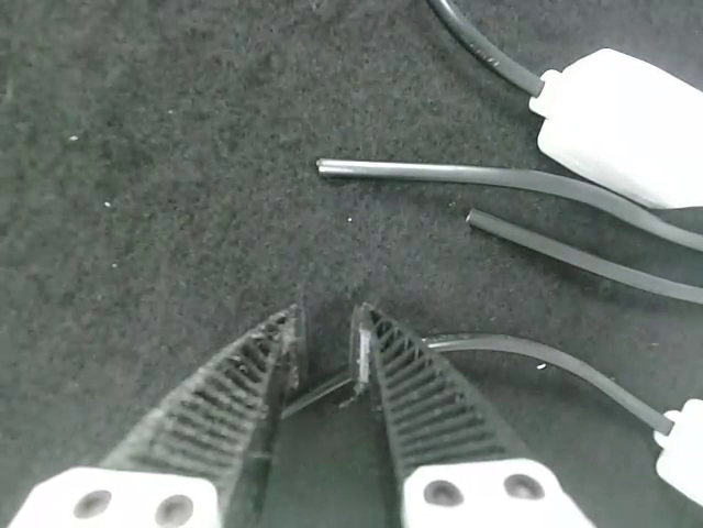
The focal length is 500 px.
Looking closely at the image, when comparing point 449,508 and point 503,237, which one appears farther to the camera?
point 503,237

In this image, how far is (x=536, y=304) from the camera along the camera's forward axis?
6.42 inches

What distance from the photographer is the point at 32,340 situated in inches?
5.54

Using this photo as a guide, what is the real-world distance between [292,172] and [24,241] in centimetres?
7.8

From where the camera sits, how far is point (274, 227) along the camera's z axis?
151 mm

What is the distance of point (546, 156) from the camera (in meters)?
0.164

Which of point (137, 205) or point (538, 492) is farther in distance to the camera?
point (137, 205)

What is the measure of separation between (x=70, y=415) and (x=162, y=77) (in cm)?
10.0

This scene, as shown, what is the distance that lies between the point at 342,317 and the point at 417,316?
0.024 meters

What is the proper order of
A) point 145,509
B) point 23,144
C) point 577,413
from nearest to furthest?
point 145,509 → point 23,144 → point 577,413

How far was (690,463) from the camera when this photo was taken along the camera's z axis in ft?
0.501

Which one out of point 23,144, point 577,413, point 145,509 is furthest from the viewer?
point 577,413

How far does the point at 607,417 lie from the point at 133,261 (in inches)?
6.27

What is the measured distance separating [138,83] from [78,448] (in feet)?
0.348

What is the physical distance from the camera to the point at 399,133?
156 millimetres

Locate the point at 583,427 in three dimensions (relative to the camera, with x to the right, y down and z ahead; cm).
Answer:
(7.9, 5.6, 16.6)

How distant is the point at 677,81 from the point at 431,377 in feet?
0.417

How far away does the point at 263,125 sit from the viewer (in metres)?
0.150

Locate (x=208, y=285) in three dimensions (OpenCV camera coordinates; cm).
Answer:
(-4.1, 0.8, 14.8)

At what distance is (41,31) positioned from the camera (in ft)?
0.457

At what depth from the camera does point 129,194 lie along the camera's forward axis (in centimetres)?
14.4

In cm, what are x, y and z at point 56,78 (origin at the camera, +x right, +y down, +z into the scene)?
(-8.1, -5.0, 14.1)

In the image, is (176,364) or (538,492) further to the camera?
(176,364)
